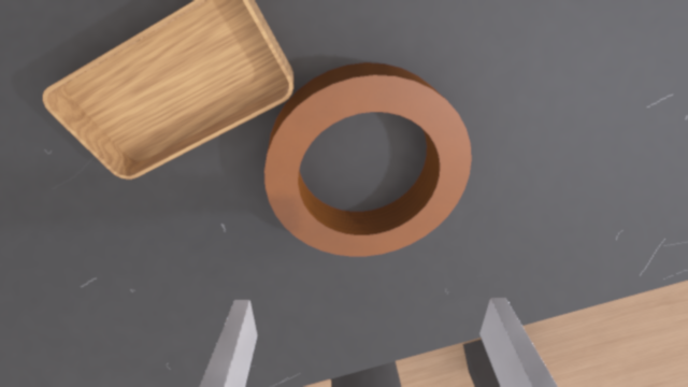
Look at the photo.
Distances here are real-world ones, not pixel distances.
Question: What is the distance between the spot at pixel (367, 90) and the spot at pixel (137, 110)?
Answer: 0.11 m

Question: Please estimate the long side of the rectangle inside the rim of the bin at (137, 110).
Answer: 0.10 m

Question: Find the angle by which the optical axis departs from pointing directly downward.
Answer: 34°

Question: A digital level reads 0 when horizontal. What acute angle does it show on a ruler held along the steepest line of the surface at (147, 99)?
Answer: 0°

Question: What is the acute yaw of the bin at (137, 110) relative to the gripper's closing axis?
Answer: 25°

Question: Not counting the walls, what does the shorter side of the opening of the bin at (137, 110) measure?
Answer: 0.05 m

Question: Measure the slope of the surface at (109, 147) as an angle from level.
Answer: 90°

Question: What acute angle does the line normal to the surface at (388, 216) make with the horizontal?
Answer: 0°

